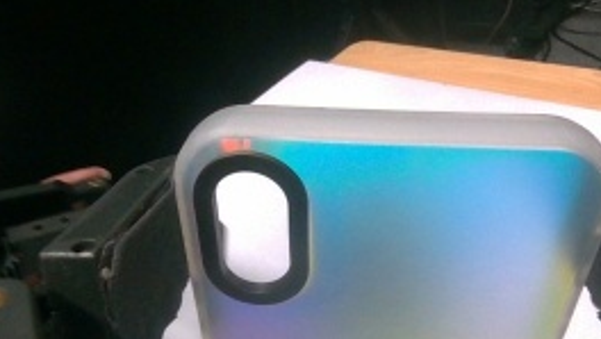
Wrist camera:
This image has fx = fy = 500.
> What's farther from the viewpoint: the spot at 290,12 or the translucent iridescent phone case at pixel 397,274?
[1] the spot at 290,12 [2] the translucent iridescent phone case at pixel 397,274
1
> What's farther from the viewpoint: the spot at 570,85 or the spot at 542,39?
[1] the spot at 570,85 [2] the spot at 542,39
2
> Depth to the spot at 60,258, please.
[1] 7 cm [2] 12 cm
1
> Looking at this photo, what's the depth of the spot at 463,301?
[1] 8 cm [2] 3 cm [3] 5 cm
1
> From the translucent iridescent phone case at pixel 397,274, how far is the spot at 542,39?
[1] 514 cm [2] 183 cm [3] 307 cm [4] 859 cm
2
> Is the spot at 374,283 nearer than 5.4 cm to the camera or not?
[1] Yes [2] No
2
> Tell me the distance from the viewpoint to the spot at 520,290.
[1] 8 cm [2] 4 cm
1
